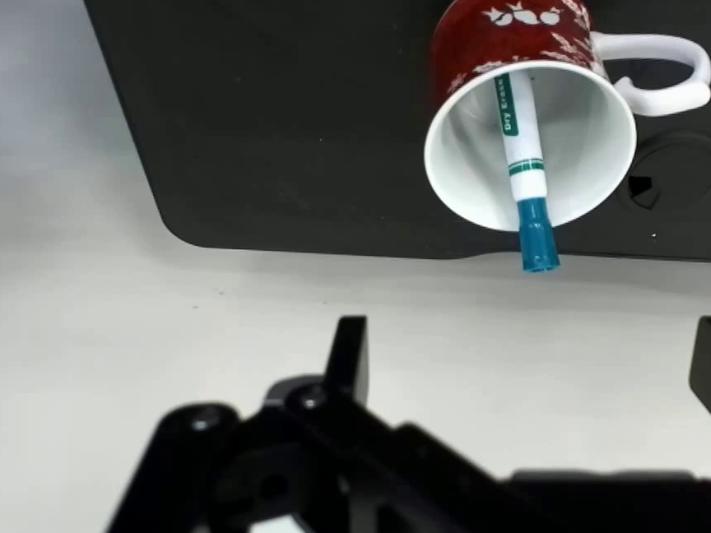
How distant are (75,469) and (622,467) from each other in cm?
42.2

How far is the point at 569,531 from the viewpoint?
7.2 centimetres

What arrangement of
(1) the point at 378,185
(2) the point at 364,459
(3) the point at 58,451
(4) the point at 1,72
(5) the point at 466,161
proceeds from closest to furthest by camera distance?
(2) the point at 364,459, (5) the point at 466,161, (1) the point at 378,185, (3) the point at 58,451, (4) the point at 1,72

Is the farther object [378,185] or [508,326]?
[508,326]

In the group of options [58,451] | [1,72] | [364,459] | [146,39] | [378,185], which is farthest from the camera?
[1,72]

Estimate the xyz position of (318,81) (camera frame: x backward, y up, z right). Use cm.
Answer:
(-35.6, 10.8, -2.1)

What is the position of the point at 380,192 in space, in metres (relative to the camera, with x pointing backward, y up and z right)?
(-0.413, 0.050, 0.018)

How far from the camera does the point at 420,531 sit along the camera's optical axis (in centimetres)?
8.2

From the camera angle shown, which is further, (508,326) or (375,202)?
(508,326)

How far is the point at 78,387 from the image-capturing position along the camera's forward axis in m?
0.528

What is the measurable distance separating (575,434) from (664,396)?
0.273 feet

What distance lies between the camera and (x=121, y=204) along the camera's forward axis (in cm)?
61.4

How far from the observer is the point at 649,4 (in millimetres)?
306

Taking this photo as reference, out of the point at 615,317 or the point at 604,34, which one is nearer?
the point at 604,34

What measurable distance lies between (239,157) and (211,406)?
0.309 m

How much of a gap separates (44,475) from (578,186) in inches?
17.76

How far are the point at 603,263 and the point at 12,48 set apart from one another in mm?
676

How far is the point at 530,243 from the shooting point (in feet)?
0.903

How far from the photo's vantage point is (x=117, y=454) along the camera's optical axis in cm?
49.6

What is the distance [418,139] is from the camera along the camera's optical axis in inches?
14.93

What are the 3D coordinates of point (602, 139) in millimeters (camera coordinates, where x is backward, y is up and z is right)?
(-282, 62, 119)

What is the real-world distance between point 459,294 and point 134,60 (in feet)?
1.019

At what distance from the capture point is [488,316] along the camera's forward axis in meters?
0.517
